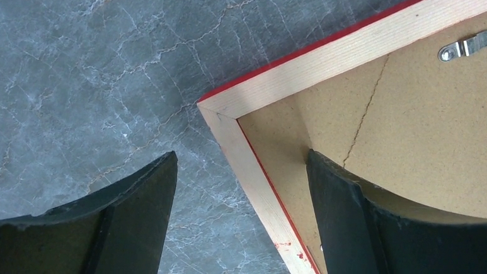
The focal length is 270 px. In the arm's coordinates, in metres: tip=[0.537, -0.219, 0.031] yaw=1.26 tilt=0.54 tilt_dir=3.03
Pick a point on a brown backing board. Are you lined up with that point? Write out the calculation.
Brown backing board: pixel (431, 126)
Where the gripper would land: (242, 157)
Error right in the image ≈ 0.099 m
Error up in the image ≈ 0.018 m
Image right, in the arm's axes = (cos(yaw), sin(yaw)) = (cos(1.26), sin(1.26)) = (0.306, 0.952)
Image up, in the arm's axes = (-sin(yaw), cos(yaw)) = (-0.952, 0.306)
Move = error right × image right + error up × image up = 0.099 × (0.306, 0.952) + 0.018 × (-0.952, 0.306) = (0.013, 0.100) m
Goal = tip + move = (0.537, -0.219) + (0.013, 0.100) = (0.550, -0.119) m
Distance to move = √(0.013² + 0.100²) = 0.101 m
Lined up (within 0.02 m)? 0.101 ≥ 0.02, so no
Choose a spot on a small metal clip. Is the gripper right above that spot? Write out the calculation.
Small metal clip: pixel (464, 47)
Where the gripper would land: (242, 157)
Error right in the image ≈ 0.104 m
Error up in the image ≈ 0.058 m
Image right, in the arm's axes = (cos(yaw), sin(yaw)) = (cos(1.26), sin(1.26)) = (0.306, 0.952)
Image up, in the arm's axes = (-sin(yaw), cos(yaw)) = (-0.952, 0.306)
Move = error right × image right + error up × image up = 0.104 × (0.306, 0.952) + 0.058 × (-0.952, 0.306) = (-0.023, 0.117) m
Goal = tip + move = (0.537, -0.219) + (-0.023, 0.117) = (0.514, -0.102) m
Distance to move = √((-0.023)² + 0.117²) = 0.119 m
Lined up (within 0.02 m)? 0.119 ≥ 0.02, so no
